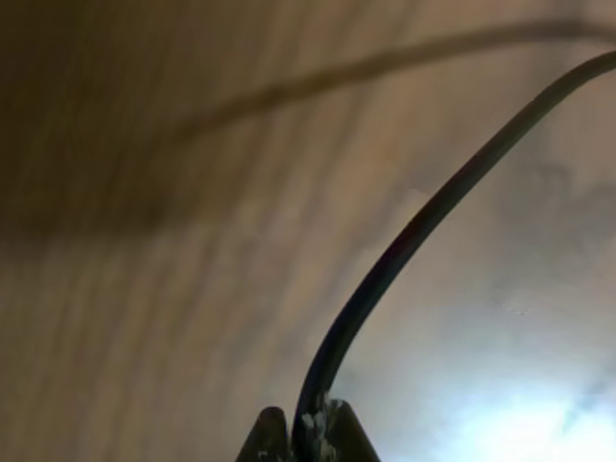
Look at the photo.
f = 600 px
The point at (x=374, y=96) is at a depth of 152 mm.
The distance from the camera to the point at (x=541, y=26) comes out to 152 mm.
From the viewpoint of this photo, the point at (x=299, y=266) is 156 mm away.
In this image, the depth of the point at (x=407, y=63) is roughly 152 mm.
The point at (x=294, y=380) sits 159 mm from the camera.
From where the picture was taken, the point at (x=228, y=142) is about 152 mm away.
